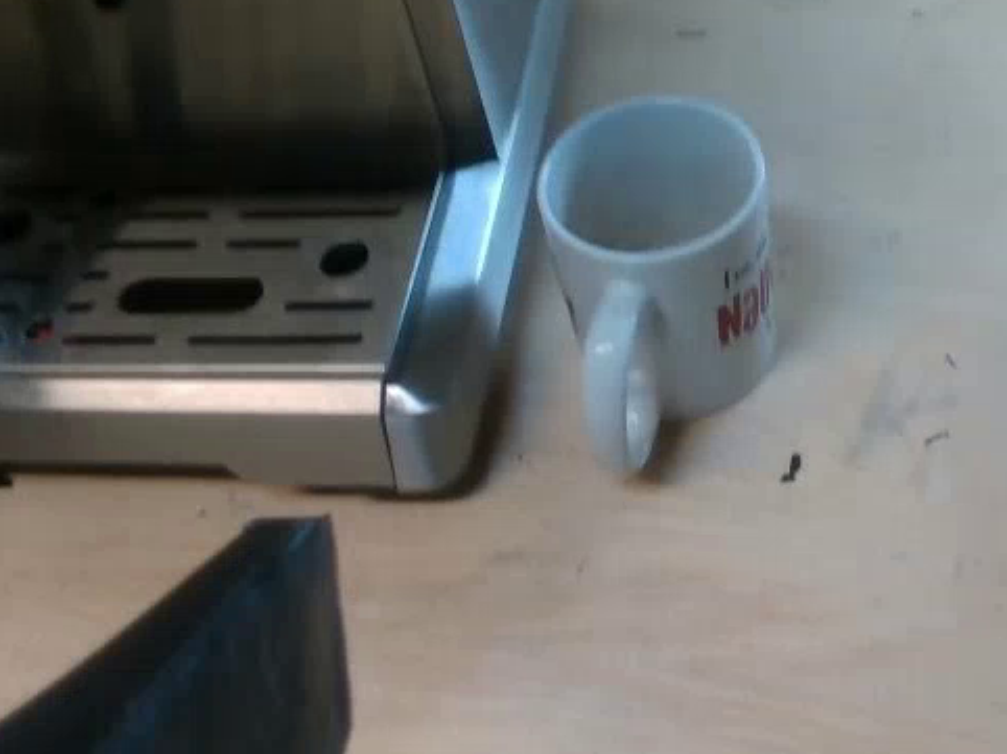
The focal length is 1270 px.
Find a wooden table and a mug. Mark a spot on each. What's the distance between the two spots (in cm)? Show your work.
Wooden table: pixel (947, 168), depth: about 57.9 cm
Mug: pixel (663, 270), depth: about 43.4 cm
Difference in the image plane: about 13.6 cm
Depth difference = 57.9 - 43.4 = 14.5 cm
Total distance = sqrt(difference in the image plane^2 + depth difference^2) = sqrt(13.6^2 + 14.5^2) = 19.9 cm
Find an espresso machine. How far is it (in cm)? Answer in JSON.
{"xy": [477, 209], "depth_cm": 51.3}
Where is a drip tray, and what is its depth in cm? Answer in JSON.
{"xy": [218, 293], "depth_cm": 49.4}
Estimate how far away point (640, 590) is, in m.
0.46
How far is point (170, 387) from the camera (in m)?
0.47
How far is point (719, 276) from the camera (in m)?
0.45
